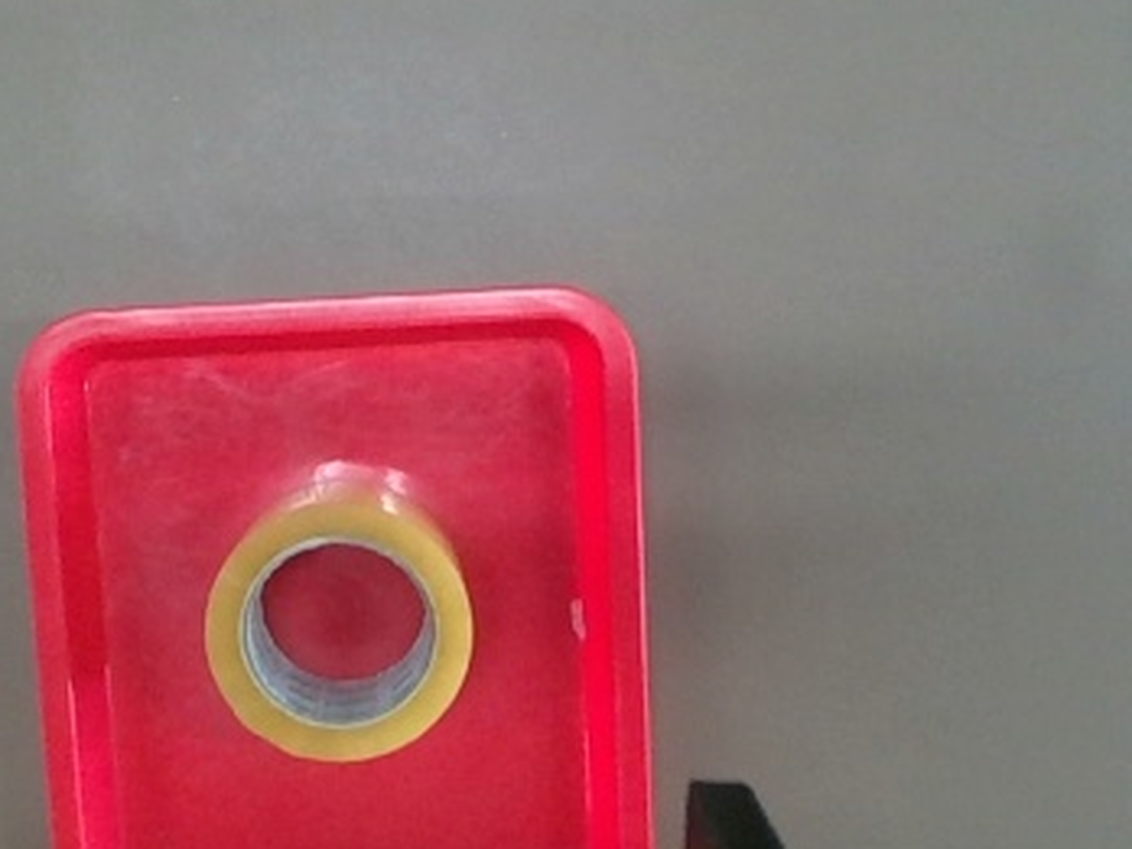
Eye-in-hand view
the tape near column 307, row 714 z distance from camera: 53.7 centimetres
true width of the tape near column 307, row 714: 11.2 centimetres
